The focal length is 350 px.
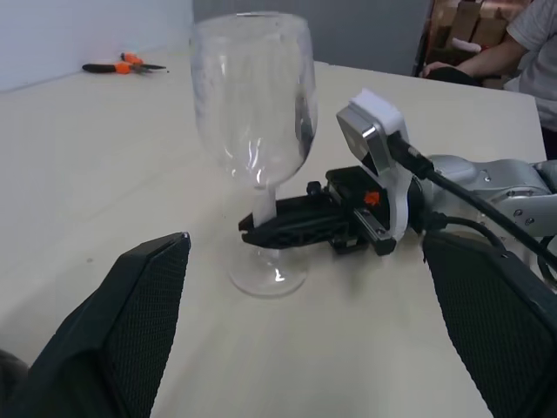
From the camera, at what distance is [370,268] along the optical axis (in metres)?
0.277

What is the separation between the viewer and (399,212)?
0.233 meters

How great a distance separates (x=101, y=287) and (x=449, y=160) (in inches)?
10.80

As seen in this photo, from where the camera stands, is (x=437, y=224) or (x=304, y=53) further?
(x=437, y=224)

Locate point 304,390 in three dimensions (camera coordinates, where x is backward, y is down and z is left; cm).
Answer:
(-20.2, 10.7, -1.6)

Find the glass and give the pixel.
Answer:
[252, 114]

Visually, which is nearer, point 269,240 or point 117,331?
point 117,331

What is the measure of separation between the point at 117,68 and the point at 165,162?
35.9 cm

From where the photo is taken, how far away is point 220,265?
0.275 m

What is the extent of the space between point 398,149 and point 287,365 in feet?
0.483

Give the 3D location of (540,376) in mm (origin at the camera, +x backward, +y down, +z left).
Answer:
(-60, 30, -47)

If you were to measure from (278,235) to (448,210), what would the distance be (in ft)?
0.423

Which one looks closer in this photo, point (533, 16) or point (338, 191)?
point (338, 191)

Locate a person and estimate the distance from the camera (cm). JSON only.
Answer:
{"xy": [521, 43], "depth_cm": 98.0}

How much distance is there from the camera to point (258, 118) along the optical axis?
18.7 centimetres

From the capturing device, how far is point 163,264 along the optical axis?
3.22 inches

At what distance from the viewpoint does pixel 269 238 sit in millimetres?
244

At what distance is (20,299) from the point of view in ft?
0.813

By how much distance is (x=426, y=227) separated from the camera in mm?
258
